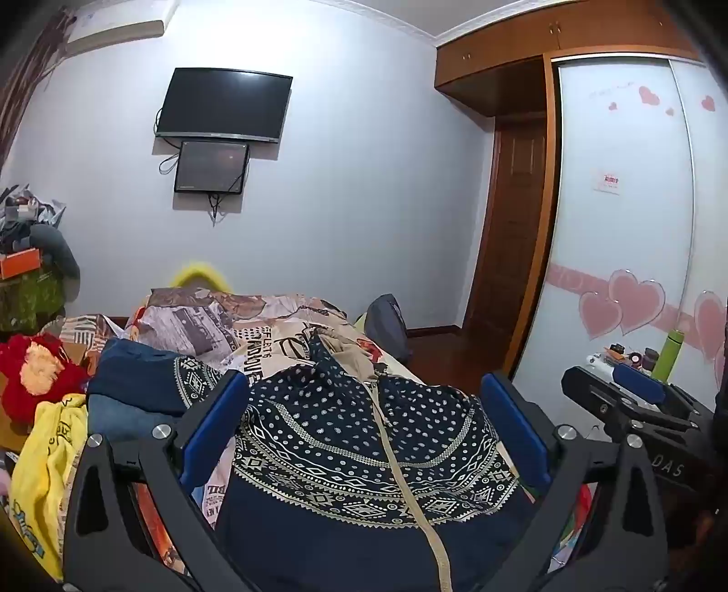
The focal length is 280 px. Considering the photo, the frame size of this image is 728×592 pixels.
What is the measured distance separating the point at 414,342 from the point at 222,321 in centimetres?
165.1

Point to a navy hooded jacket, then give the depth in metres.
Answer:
(360, 437), 0.433 metres

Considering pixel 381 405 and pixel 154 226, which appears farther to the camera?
pixel 154 226

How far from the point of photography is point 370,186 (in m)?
1.73

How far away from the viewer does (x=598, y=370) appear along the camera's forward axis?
622mm

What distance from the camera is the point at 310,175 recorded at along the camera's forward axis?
5.044ft

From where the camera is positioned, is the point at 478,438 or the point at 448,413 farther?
the point at 448,413

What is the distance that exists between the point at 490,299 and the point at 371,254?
1052 mm

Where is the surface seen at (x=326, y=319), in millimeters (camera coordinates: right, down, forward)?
(-132, 86, 935)

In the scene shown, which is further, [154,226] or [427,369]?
[427,369]

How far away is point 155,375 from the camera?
37.8 cm

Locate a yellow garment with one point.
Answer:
(46, 474)

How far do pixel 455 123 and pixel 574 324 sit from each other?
69.37 inches

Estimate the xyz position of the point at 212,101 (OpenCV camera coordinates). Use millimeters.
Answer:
(-829, -1044, 1077)

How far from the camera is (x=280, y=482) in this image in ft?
0.93

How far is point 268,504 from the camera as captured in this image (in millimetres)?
238

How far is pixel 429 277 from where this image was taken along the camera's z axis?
217.3cm

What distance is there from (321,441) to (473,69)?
212.4cm

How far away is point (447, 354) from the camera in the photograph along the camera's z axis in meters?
2.04
